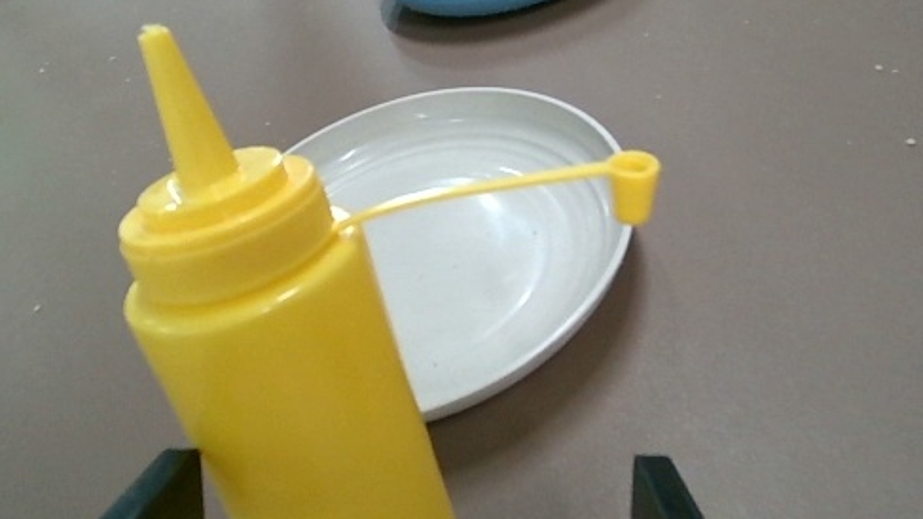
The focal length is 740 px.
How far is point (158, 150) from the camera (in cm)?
47.5
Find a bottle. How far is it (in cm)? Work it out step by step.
Position in the image: (254, 313)
Endpoints: (165, 390), (387, 318)
Apparent size = √((387 − 165)² + (390 − 318)²) = 233 px
Real size ≈ 4.1 cm
Depth = focal length × real size / apparent size = 740 × 4.1 / 233 = 13.0 cm
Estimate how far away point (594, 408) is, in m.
0.253
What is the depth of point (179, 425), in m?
0.295
